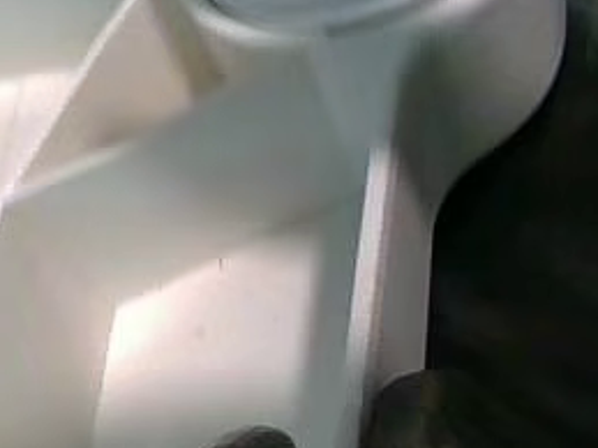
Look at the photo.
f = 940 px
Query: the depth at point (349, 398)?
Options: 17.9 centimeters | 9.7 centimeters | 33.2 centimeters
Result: 9.7 centimeters
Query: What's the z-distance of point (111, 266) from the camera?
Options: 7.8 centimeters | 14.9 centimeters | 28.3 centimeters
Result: 14.9 centimeters
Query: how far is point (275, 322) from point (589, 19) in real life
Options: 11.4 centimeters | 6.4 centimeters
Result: 6.4 centimeters
